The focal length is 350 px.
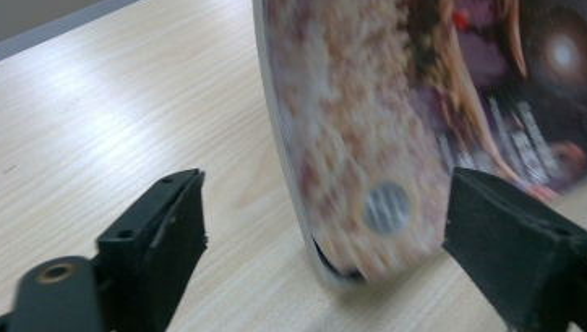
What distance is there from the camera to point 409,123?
160 mm

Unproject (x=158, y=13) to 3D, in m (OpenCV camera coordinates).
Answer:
(-0.152, -0.172, 0.395)

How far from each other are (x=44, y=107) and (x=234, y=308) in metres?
0.255

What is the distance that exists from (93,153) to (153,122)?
0.045m

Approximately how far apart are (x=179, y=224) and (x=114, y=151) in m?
0.191

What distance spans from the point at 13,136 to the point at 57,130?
3.6 centimetres

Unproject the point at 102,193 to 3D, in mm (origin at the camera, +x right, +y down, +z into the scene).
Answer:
(-117, 17, 217)

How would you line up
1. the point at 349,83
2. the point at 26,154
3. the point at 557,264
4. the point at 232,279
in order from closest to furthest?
the point at 557,264
the point at 349,83
the point at 232,279
the point at 26,154

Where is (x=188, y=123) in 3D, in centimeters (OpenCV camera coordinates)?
(-7.4, -3.0, 25.1)

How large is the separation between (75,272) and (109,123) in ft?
0.763

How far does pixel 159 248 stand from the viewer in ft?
0.234

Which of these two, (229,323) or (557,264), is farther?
(229,323)

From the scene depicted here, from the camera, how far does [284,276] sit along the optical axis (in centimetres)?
16.4

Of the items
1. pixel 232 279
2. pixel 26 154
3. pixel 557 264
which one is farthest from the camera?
pixel 26 154

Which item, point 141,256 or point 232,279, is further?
point 232,279

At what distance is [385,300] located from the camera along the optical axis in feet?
0.492

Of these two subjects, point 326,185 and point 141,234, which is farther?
point 326,185

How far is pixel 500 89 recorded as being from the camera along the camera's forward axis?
173 mm

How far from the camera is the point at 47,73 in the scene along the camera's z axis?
13.18 inches

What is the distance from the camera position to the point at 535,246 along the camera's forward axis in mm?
66

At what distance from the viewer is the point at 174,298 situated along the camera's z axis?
0.258ft

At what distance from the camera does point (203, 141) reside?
23.6 centimetres

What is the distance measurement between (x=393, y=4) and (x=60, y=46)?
0.373 m
